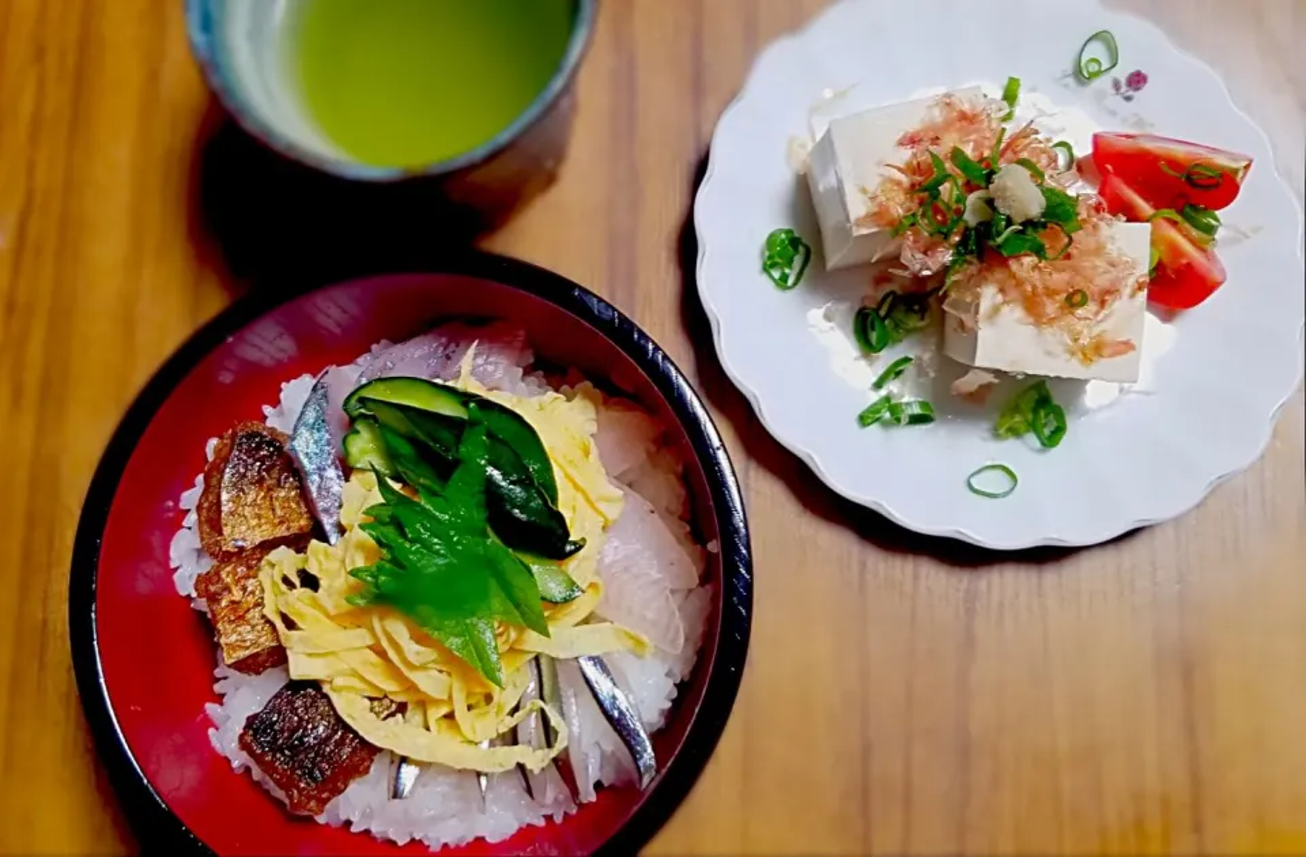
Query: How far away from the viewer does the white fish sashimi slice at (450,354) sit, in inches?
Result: 15.3 in
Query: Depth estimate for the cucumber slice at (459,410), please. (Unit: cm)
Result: 36.5 cm
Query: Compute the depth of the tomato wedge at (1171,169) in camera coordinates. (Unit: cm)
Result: 40.1 cm
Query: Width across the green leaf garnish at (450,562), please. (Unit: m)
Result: 0.045 m
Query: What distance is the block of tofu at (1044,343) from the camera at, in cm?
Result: 38.5 cm
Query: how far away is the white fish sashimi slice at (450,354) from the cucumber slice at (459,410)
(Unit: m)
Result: 0.028 m
